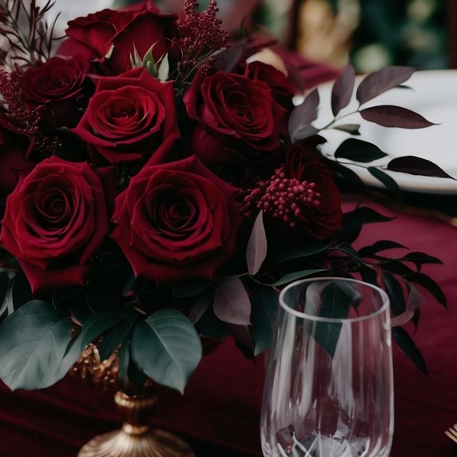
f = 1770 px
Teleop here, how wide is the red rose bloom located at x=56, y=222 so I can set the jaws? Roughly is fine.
0.06 meters, roughly.
